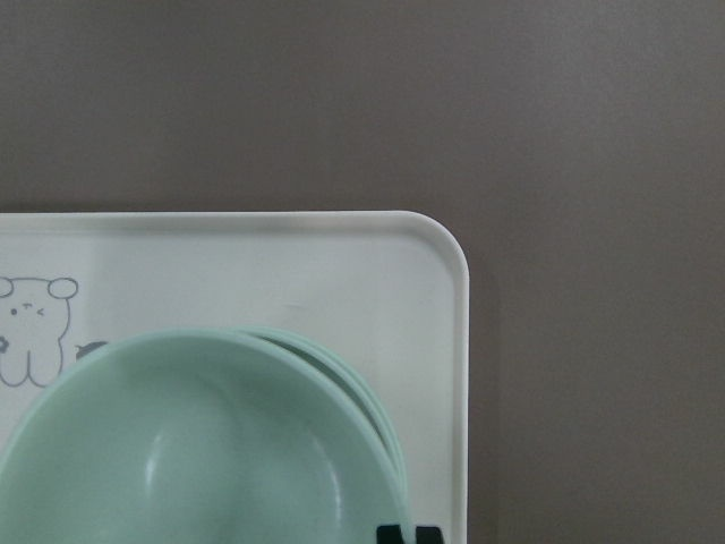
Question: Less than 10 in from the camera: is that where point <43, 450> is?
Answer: Yes

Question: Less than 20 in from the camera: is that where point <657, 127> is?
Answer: Yes

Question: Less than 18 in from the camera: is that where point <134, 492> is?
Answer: Yes

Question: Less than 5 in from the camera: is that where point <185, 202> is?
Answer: No

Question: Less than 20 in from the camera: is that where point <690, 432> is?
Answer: Yes

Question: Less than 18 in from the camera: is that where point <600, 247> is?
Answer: Yes

